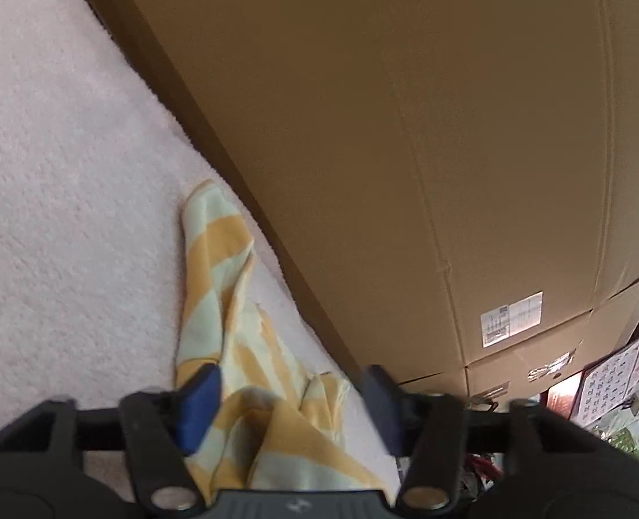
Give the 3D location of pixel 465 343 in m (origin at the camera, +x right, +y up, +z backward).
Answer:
(0.195, -0.111, -0.540)

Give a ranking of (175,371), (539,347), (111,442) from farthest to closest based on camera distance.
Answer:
(539,347) > (175,371) > (111,442)

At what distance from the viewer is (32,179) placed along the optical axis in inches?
5.30

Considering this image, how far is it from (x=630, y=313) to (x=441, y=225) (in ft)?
1.656

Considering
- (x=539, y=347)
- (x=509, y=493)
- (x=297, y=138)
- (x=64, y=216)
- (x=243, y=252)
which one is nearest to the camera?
(x=509, y=493)

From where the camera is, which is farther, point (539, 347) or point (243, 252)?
point (539, 347)

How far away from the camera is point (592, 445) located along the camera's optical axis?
0.066 meters

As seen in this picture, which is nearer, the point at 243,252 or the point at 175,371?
the point at 175,371

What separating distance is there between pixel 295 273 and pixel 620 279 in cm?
47.8

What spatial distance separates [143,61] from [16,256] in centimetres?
20.9

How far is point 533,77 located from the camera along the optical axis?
30.1 cm

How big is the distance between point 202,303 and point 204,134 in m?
0.164

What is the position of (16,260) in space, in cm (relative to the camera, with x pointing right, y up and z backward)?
(-10.0, 0.0, -11.5)

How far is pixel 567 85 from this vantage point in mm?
306

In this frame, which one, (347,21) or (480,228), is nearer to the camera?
(347,21)

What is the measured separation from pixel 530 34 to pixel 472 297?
29.7 centimetres

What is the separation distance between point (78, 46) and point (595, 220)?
51.5 cm

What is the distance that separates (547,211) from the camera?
400mm

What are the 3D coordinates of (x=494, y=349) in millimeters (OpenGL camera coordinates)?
(248, -126, -562)

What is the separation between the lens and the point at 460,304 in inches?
18.97

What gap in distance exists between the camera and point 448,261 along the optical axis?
0.432 metres

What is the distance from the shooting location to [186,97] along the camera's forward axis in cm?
29.3

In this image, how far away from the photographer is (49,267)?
5.13 inches
